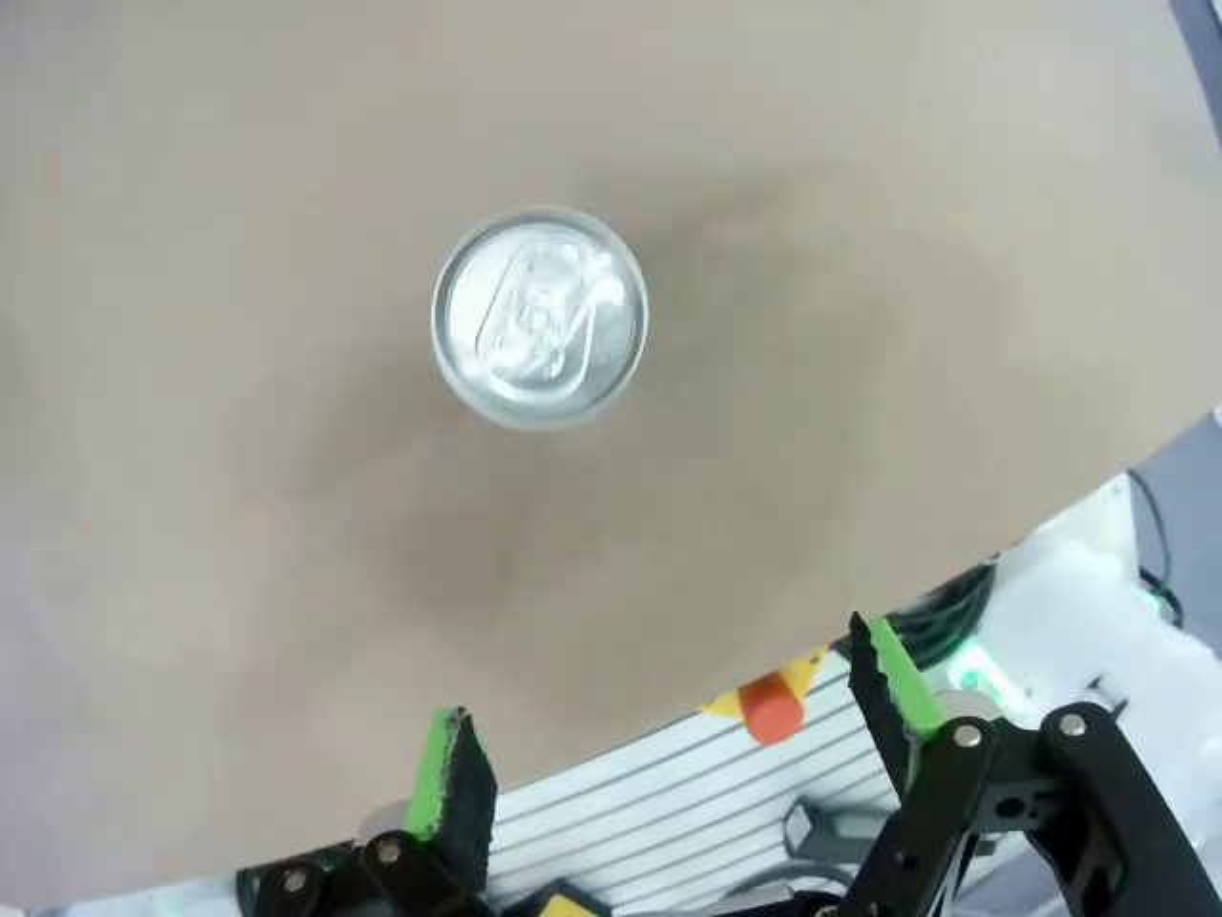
From the viewpoint of this photo, the can @ 541,300 is 15.8 centimeters away.
In reality, the can @ 541,300 is 5.1 centimeters wide.
